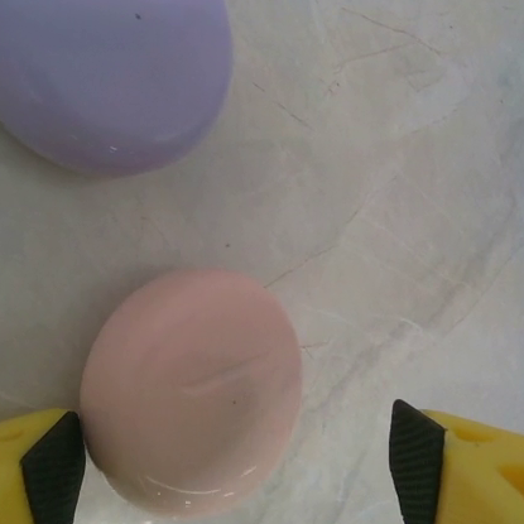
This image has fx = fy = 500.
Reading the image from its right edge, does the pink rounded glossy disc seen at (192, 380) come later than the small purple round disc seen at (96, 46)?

no

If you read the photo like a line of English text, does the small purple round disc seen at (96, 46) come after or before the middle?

before

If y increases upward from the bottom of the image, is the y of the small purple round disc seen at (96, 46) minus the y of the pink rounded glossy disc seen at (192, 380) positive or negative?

positive

